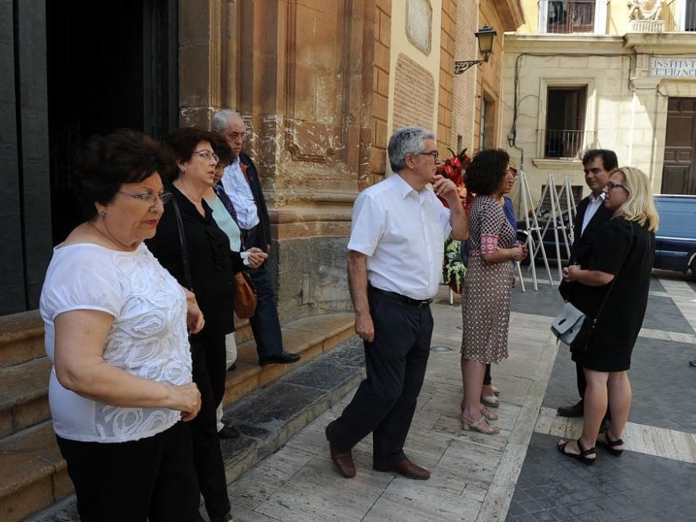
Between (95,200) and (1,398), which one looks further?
(1,398)

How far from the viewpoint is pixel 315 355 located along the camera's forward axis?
4776mm

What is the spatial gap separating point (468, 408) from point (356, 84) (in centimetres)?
338

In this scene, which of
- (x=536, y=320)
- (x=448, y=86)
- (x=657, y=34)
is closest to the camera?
(x=536, y=320)

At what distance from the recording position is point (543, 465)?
3.37m

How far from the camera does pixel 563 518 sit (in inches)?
111

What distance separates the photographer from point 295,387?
13.4ft

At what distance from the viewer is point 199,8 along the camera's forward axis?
15.0 ft

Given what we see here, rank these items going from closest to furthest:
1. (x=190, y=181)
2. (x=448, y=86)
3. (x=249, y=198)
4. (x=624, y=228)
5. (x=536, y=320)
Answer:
(x=190, y=181) < (x=624, y=228) < (x=249, y=198) < (x=536, y=320) < (x=448, y=86)

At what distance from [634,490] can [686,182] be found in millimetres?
18316

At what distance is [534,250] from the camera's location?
36.4 ft

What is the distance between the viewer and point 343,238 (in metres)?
5.71

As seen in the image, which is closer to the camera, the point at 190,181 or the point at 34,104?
the point at 190,181

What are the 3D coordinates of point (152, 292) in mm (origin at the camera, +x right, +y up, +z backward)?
(-534, -86, -1618)

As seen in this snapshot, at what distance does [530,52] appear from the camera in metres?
18.9

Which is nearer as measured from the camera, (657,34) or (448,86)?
(448,86)

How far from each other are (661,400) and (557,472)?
68.6 inches

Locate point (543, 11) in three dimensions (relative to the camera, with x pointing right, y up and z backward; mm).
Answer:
(6354, 8116, -19327)

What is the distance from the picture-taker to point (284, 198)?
5.24 metres

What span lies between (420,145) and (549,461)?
6.47 feet

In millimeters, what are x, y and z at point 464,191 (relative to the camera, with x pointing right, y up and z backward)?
(1335, 797, -6780)

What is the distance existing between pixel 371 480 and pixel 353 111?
147 inches

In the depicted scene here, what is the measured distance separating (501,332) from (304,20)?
3351mm
